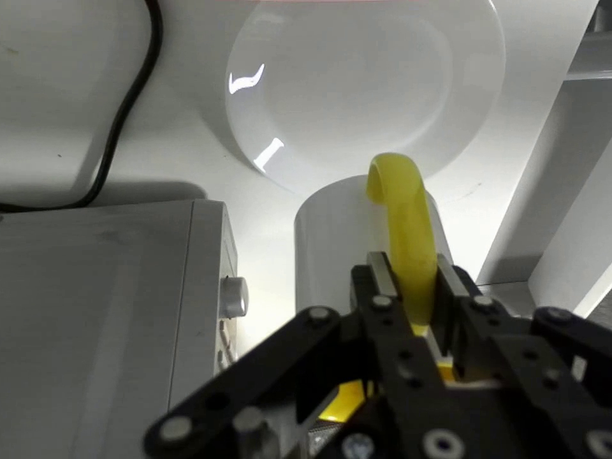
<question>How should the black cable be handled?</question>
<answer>avoid snagging or pulling it</answer>
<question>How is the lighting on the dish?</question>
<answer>Bright overhead light leaves shiny reflections on its surface.</answer>
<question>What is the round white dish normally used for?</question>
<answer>serving food</answer>
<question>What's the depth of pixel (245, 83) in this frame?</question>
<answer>Pixel (245, 83) has a depth from the camera of 29.6 centimeters.</answer>
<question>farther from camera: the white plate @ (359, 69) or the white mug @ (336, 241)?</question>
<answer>Looking at the white plate @ (359, 69) and the white mug @ (336, 241), the one further back is the white plate.</answer>
